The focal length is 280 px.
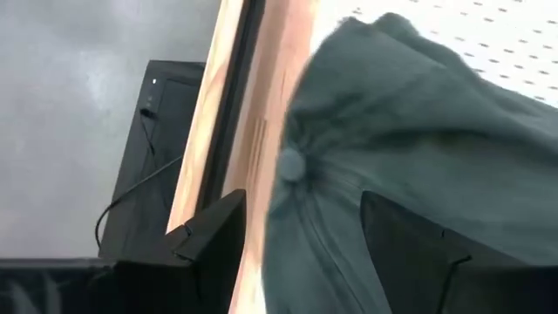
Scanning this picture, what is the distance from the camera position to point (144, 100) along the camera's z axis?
23.82 inches

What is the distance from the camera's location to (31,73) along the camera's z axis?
3.497ft

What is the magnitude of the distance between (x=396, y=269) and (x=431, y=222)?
0.017 m

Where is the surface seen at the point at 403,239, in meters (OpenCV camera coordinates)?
(0.034, 0.022, 0.078)

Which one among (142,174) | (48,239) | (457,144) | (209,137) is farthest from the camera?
(48,239)

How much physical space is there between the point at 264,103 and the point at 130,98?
0.998m

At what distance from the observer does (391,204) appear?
92 mm

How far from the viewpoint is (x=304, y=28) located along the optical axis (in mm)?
295

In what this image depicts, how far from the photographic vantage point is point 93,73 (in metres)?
1.083

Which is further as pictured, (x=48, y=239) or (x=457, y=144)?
(x=48, y=239)

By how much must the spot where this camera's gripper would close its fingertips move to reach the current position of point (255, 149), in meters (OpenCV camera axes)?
(-0.035, -0.029, 0.178)

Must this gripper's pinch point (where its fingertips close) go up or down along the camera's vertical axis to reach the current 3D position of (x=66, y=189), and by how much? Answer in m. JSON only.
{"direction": "down", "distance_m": 0.096}

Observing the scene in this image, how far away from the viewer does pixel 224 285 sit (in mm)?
77

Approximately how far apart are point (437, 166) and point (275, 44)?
22.5cm

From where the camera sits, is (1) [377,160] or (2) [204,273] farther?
(1) [377,160]

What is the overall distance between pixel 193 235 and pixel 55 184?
1.295m

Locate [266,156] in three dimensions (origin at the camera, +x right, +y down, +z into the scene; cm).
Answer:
(-1.5, -0.3, 28.8)

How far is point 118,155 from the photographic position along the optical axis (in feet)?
3.542

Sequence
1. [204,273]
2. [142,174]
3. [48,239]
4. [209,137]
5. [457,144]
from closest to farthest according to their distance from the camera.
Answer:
[204,273]
[457,144]
[209,137]
[142,174]
[48,239]

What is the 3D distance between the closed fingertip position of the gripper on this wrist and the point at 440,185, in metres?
0.057

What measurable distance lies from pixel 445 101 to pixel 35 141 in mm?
1375

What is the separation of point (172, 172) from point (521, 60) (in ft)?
1.895

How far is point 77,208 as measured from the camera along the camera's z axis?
106.1 cm

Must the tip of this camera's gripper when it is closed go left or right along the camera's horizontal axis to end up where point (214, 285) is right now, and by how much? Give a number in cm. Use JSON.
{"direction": "left", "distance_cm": 2.6}

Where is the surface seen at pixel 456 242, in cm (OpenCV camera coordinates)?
(4.2, 2.0, 6.6)

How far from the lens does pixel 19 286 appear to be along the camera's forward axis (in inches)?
1.35

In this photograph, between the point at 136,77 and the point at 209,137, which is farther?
the point at 136,77
